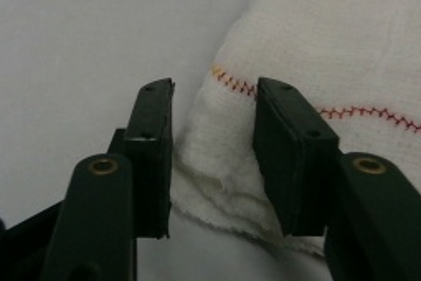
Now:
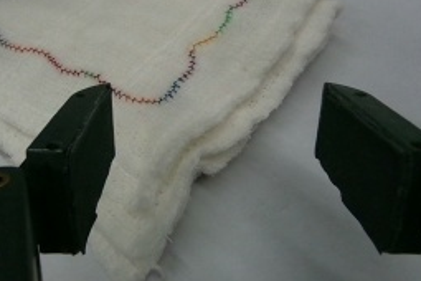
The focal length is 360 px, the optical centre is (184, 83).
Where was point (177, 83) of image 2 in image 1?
hidden
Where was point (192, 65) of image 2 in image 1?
hidden
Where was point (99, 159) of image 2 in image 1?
on the gripper
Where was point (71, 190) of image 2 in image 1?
on the gripper
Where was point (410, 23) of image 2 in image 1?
out of view
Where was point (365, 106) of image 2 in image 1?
on the gripper
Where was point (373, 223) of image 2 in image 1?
on the gripper
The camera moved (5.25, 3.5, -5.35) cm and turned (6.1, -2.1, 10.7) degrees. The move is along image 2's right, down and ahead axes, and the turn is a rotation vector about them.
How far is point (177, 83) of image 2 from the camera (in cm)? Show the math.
Match in image 1: hidden, so can't triangulate
Depth ≈ 14.0 cm
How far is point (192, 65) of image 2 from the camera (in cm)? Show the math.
Match in image 1: hidden, so can't triangulate
Depth ≈ 14.4 cm
